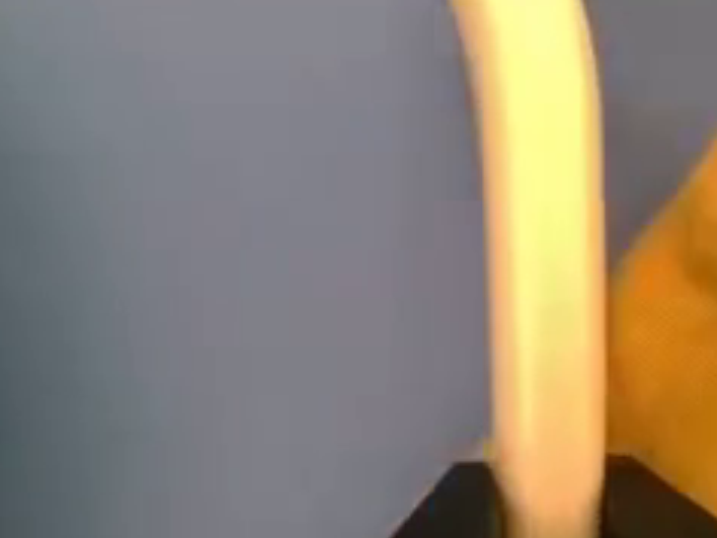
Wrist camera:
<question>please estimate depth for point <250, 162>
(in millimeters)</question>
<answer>140 millimeters</answer>
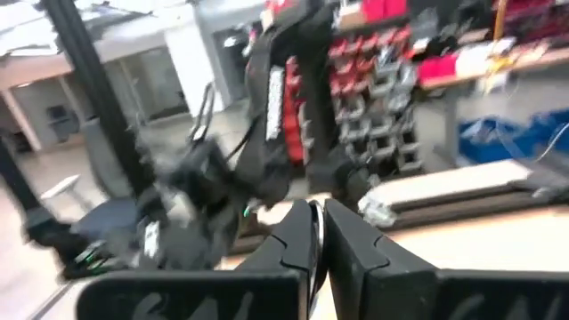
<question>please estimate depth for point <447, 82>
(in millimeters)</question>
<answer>1842 millimeters</answer>
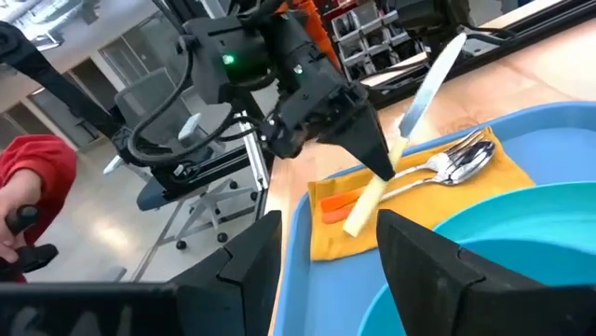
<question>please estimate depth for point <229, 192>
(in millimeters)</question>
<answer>2312 millimeters</answer>
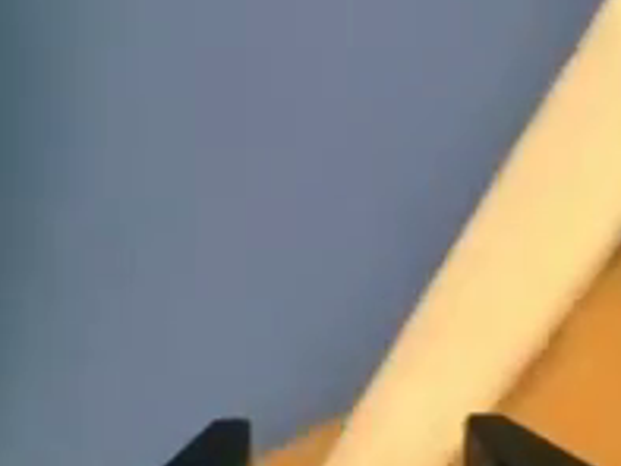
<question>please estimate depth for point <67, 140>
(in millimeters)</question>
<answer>168 millimeters</answer>
